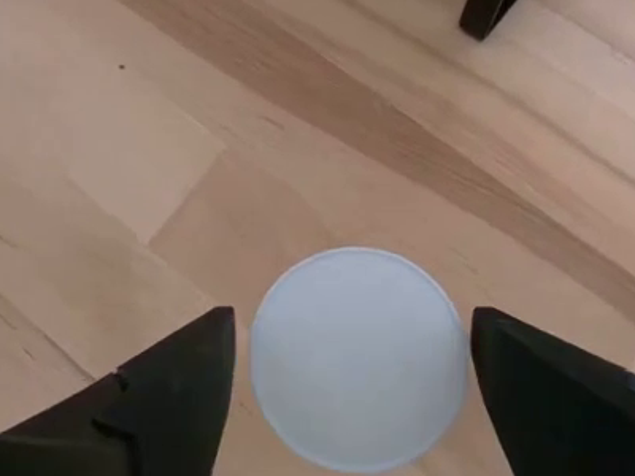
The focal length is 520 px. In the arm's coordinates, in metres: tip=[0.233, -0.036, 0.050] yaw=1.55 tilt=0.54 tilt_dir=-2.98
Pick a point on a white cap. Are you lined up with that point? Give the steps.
White cap: pixel (357, 338)
Where the gripper would land: (361, 325)
Error right in the image ≈ 0.000 m
Error up in the image ≈ -0.003 m
Image right, in the arm's axes = (cos(yaw), sin(yaw)) = (cos(1.55), sin(1.55)) = (0.021, 1.000)
Image up, in the arm's axes = (-sin(yaw), cos(yaw)) = (-1.000, 0.021)
Move = error right × image right + error up × image up = 0.000 × (0.021, 1.000) + (-0.003) × (-1.000, 0.021) = (0.003, 0.000) m
New position = tip + move = (0.233, -0.036) + (0.003, 0.000) = (0.236, -0.036) m
Distance to move = √(0.003² + 0.000²) = 0.003 m
Lined up (within 0.02 m)? 0.003 < 0.02, so yes
